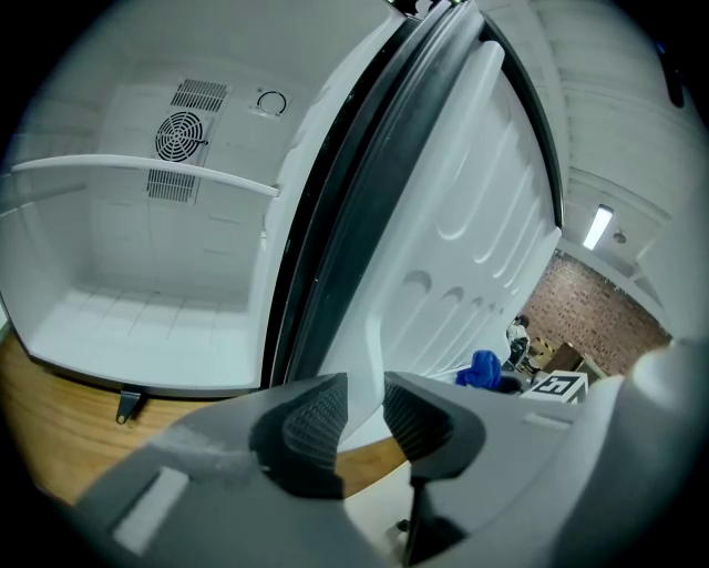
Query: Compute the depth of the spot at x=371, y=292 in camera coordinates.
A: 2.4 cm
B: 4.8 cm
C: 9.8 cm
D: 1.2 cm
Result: C
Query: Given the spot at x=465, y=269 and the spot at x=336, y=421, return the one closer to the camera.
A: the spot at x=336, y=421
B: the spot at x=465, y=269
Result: A
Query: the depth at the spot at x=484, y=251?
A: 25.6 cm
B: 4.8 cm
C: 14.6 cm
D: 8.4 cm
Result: C
